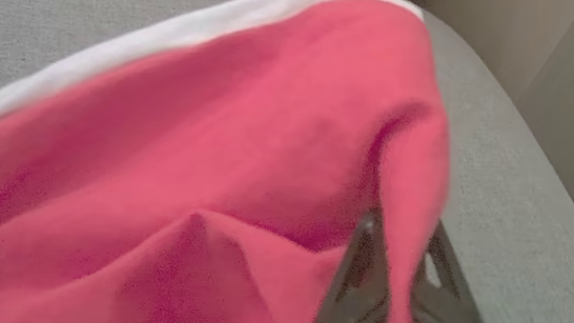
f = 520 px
### Guess how far the point at (464, 137) is from the lens.
11.0 in

### Guess how far the point at (466, 245) is from the lens.
8.7 in

### Guess how far the point at (4, 26) is from the lens.
10.0 in

### Guess how far the point at (482, 226) is from the lens.
9.2 in

### Guess how far the point at (513, 201) is from the lens.
9.8 in

### Guess how far the point at (528, 278) is from the lens.
8.5 in

